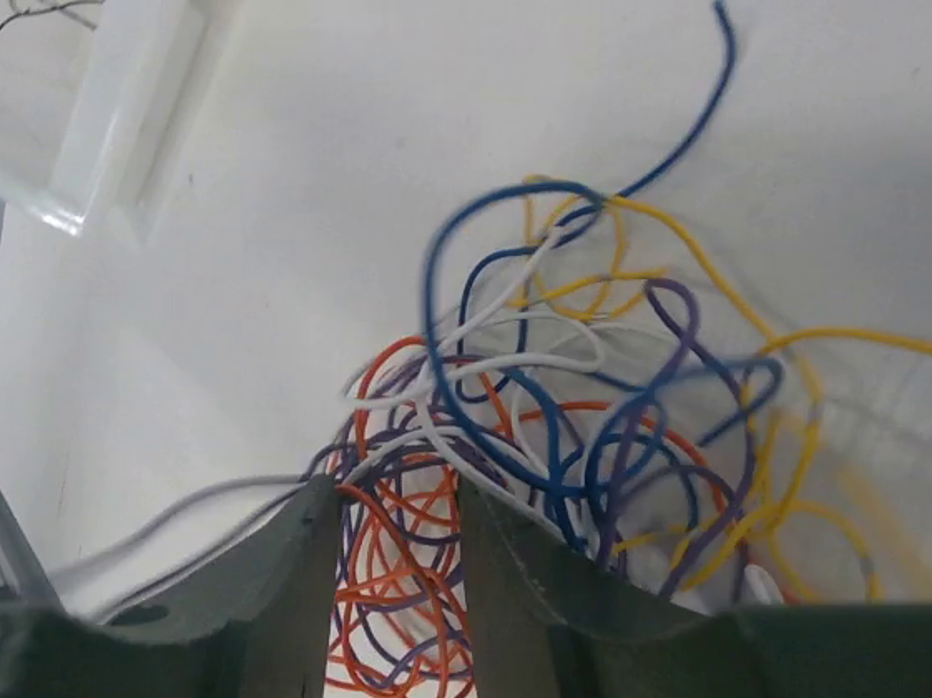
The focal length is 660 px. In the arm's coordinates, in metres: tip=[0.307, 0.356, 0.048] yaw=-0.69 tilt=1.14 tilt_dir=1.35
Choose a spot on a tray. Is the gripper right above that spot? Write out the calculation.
Tray: pixel (87, 117)
Where the gripper would land: (499, 482)
Offset right in the picture ≈ -0.185 m
Offset up in the picture ≈ 0.155 m
Picture right, in the arm's axes = (cos(yaw), sin(yaw)) = (cos(-0.69), sin(-0.69)) = (0.771, -0.637)
Picture up, in the arm's axes = (-sin(yaw), cos(yaw)) = (0.637, 0.771)
Move = offset right * picture right + offset up * picture up = -0.185 * (0.771, -0.637) + 0.155 * (0.637, 0.771) = (-0.044, 0.237) m
Target = tip + move = (0.307, 0.356) + (-0.044, 0.237) = (0.263, 0.593) m
Distance to move = sqrt((-0.044)^2 + 0.237^2) = 0.241 m
Lined up (within 0.02 m)? 0.241 >= 0.02, so no
